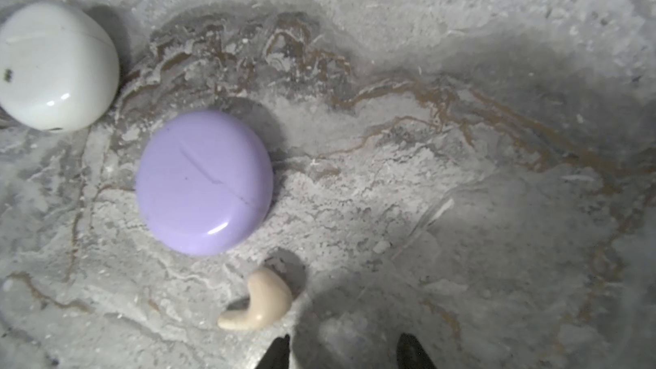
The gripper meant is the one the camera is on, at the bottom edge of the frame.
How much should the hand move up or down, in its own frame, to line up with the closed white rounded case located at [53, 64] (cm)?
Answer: up by 8.3
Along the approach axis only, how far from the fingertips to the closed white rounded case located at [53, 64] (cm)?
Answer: 5.5
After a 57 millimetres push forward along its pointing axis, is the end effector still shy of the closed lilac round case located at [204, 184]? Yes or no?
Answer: no
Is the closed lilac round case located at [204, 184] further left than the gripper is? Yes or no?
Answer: yes
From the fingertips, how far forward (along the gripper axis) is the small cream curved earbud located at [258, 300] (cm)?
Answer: 1.2
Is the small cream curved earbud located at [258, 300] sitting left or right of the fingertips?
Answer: left
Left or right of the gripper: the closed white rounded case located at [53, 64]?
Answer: left
